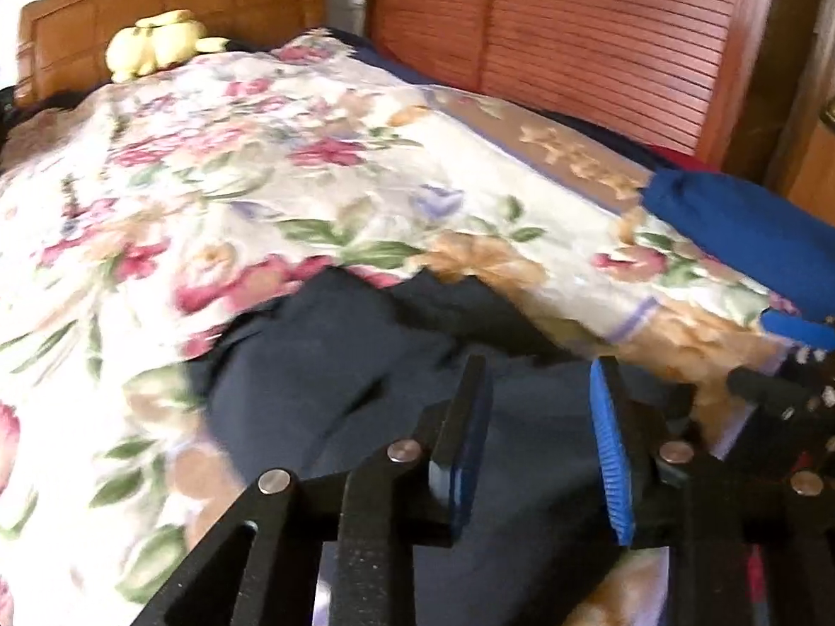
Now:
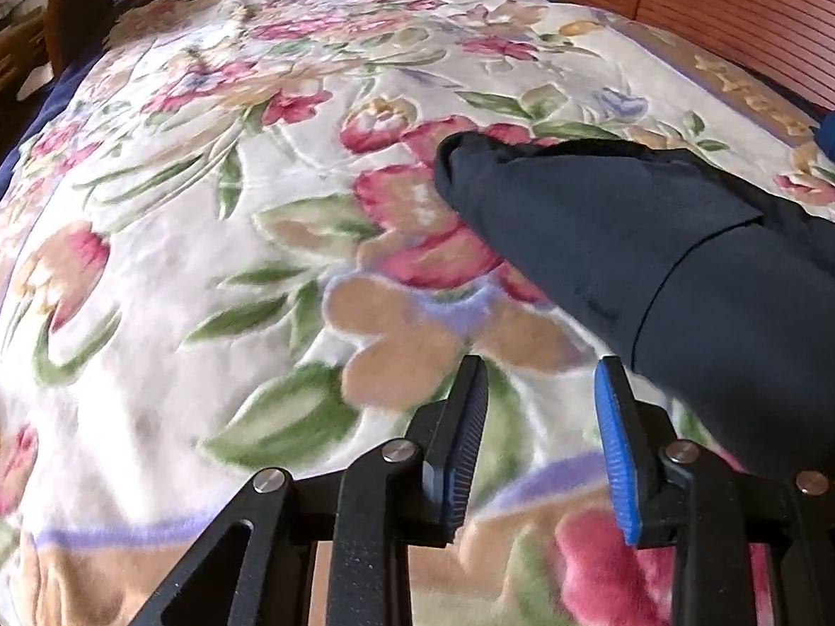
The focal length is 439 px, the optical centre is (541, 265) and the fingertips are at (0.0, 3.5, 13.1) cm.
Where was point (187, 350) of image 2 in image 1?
[88, 515]
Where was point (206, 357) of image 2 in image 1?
[101, 521]
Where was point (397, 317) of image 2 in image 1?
[218, 483]
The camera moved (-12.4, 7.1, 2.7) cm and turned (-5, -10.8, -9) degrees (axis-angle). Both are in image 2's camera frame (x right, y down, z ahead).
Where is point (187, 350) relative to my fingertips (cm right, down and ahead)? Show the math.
Match in image 1: (88, 515)
Lens distortion: too large to triangulate
Depth by eye ~ 19.7 cm
Right of the camera ~ -21.3 cm
Down from the camera ~ 5.1 cm
Offset = (right, down, depth) - fingertips = (-21.3, 5.1, 19.7) - (0.0, 3.5, 13.1) = (-21.3, 1.6, 6.6) cm
Between the fingers? no
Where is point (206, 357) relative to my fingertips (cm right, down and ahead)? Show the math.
Match in image 1: (101, 521)
Lens distortion: too large to triangulate
Depth by eye ~ 19.9 cm
Right of the camera ~ -19.7 cm
Down from the camera ~ 5.4 cm
Offset = (right, down, depth) - fingertips = (-19.7, 5.4, 19.9) - (0.0, 3.5, 13.1) = (-19.7, 1.9, 6.8) cm
Between the fingers? no
